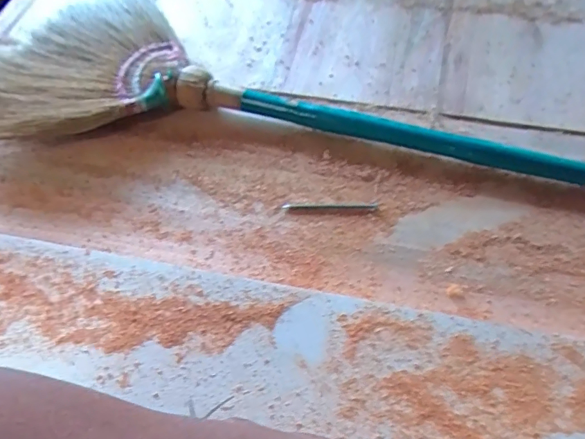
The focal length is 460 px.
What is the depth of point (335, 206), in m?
0.487
